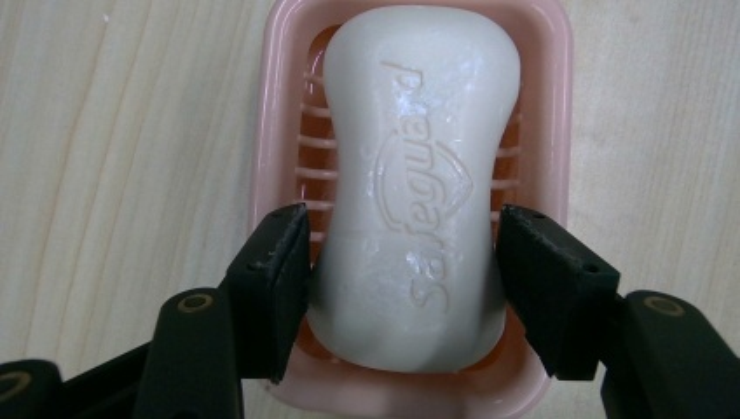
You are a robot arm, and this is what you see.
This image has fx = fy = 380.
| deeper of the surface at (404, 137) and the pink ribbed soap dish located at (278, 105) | The pink ribbed soap dish located at (278, 105). |
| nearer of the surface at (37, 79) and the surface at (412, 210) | The surface at (412, 210). |
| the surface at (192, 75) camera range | 13.7cm. |
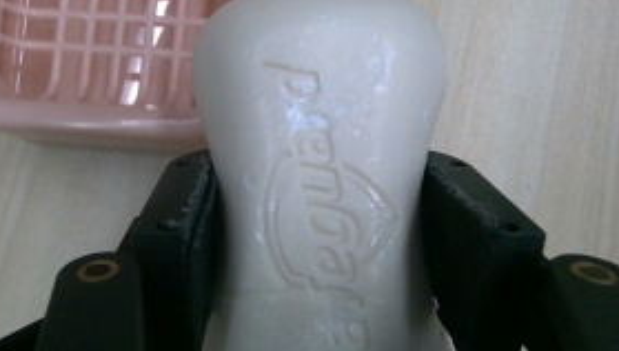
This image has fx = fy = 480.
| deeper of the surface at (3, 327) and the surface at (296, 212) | The surface at (3, 327). |
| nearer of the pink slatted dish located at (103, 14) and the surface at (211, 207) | The surface at (211, 207). |
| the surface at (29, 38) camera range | 13.3cm. |
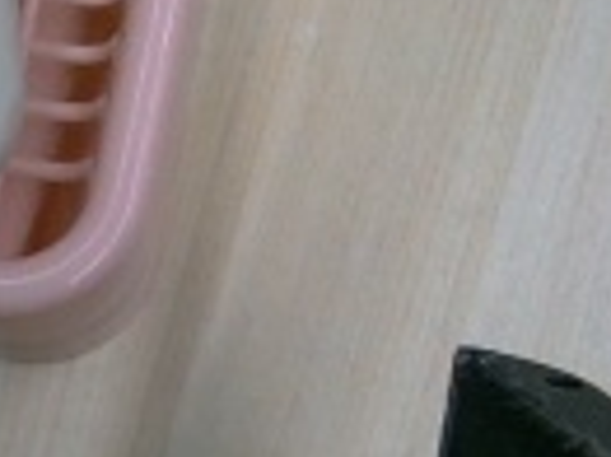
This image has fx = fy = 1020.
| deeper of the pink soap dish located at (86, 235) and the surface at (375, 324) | The surface at (375, 324). |
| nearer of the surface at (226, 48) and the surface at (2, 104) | The surface at (2, 104). |
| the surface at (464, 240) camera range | 17.8cm. |
